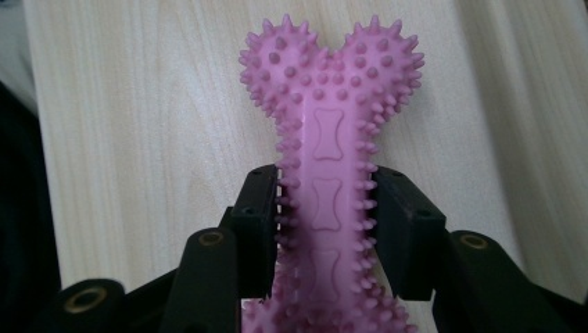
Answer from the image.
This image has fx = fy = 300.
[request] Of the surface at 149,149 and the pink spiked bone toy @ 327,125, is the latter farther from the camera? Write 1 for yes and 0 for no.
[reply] 0
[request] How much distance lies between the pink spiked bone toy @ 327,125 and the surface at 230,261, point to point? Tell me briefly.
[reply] roughly 39 millimeters
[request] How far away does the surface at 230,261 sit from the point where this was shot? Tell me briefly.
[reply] It's roughly 59 millimeters from the lens.
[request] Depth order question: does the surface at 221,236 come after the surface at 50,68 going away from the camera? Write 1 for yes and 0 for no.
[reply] 0
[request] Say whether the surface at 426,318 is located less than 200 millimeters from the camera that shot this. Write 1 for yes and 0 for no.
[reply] 1
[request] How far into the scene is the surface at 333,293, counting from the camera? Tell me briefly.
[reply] Estimated at 72 millimeters.
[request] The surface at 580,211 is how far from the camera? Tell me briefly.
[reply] Its depth is about 108 millimeters.
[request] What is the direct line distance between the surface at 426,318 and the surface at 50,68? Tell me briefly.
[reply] Close to 188 millimeters.
